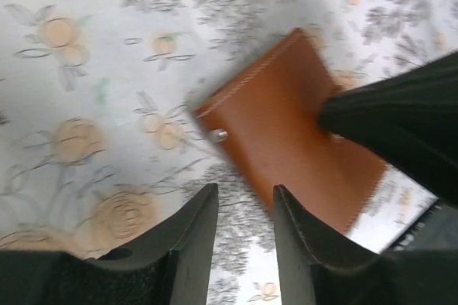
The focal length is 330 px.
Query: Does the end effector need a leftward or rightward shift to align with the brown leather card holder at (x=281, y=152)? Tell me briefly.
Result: Confirmed: right.
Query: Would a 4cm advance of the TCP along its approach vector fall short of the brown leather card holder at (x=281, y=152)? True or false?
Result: False.
